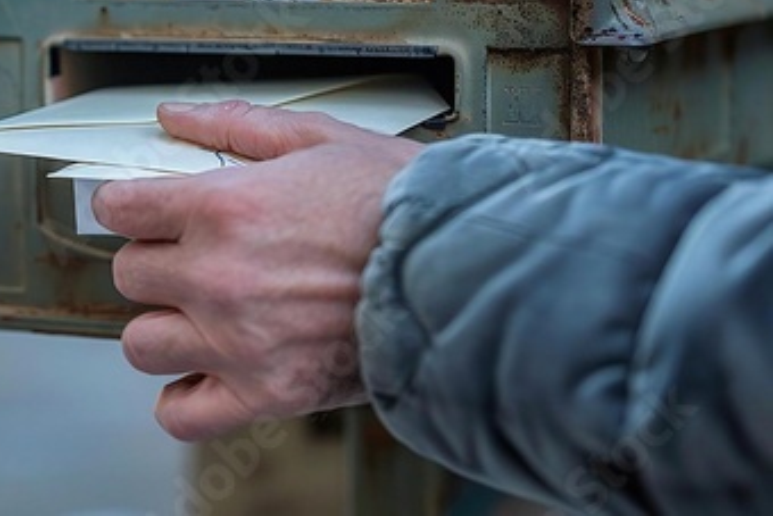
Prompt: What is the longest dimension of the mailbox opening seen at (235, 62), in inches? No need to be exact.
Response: close to 6 inches

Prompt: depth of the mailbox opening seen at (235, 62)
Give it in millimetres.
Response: Its depth is about 894 millimetres.

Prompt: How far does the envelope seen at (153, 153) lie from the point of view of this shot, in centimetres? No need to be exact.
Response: About 79 centimetres.

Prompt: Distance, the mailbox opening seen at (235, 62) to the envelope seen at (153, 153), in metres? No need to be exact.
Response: Just about 0.11 metres.

